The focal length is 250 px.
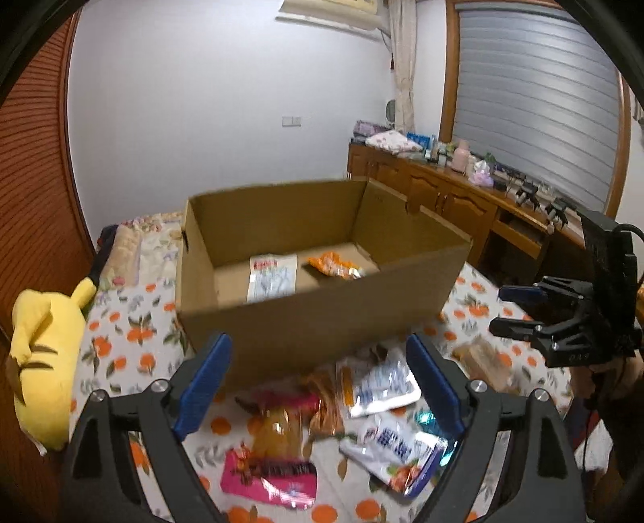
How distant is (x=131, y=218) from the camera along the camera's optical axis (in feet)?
5.264

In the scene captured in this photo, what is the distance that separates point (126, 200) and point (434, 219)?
216.1 cm

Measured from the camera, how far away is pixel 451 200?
1.340 meters

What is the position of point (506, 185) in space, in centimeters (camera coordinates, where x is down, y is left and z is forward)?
(-54.2, -123.7, 123.7)

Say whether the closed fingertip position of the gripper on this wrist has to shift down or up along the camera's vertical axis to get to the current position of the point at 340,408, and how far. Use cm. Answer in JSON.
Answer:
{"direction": "down", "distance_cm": 10.1}

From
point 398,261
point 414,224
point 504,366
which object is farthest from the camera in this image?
point 398,261

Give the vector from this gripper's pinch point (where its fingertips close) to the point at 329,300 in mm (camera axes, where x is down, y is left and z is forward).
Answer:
(-9, -7, 55)

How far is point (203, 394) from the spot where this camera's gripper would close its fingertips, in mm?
71

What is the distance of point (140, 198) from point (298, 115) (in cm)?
148.5

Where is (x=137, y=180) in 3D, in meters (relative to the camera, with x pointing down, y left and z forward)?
(-0.690, 1.449, 1.476)

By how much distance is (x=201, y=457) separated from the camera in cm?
15.1

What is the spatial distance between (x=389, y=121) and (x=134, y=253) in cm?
235.9

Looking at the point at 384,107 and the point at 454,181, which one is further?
the point at 384,107

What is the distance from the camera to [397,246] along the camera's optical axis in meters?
0.371

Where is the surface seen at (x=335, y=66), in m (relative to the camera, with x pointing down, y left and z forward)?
(-1.763, -0.134, 1.639)

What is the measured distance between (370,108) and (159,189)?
2.037 metres

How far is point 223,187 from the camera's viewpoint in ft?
6.204

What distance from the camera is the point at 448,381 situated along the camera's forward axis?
0.071 m

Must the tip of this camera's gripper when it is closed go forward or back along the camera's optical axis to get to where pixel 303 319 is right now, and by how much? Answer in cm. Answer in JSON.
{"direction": "forward", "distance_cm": 5.6}

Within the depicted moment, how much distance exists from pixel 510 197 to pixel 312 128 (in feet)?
5.480

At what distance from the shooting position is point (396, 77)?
5.294 ft

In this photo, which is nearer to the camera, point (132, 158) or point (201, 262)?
point (201, 262)

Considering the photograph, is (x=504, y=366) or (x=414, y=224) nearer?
(x=504, y=366)

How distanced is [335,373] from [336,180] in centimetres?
29.6

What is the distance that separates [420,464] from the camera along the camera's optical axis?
5.84 inches

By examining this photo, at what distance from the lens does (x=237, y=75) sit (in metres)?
1.394

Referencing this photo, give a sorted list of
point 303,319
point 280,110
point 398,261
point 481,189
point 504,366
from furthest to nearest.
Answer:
point 280,110, point 481,189, point 398,261, point 504,366, point 303,319
